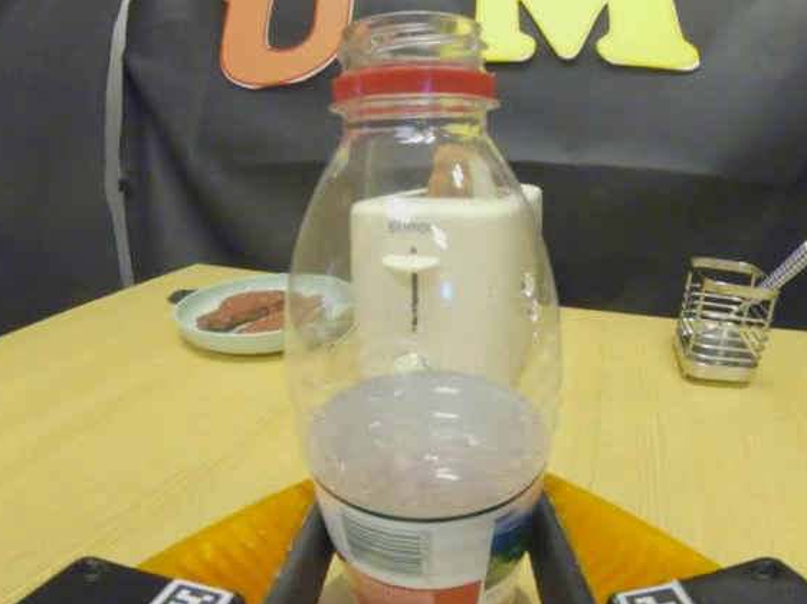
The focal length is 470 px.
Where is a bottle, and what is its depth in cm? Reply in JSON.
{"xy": [420, 341], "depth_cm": 8.6}
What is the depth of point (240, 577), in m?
0.081
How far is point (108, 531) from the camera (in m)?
0.196
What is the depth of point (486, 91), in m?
0.089
